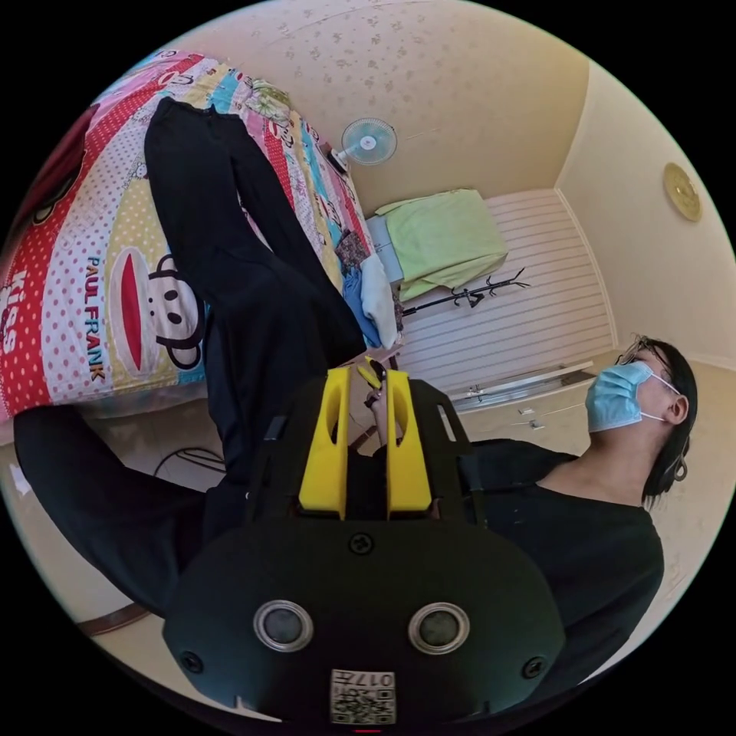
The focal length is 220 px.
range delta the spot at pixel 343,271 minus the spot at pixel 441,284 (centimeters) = -110
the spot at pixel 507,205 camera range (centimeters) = 157
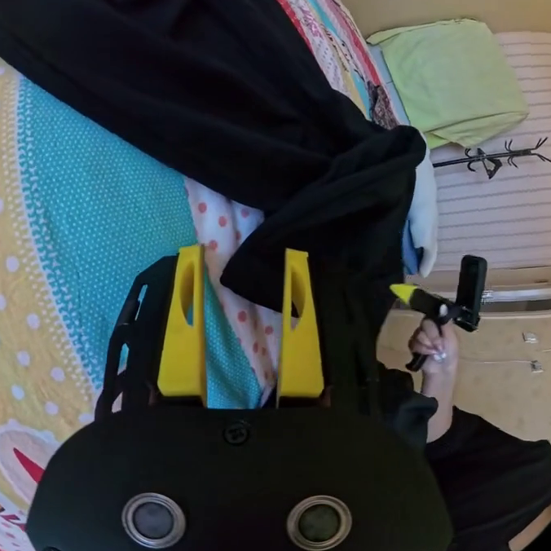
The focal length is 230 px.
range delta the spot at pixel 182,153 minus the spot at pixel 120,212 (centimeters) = 2
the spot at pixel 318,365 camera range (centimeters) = 7
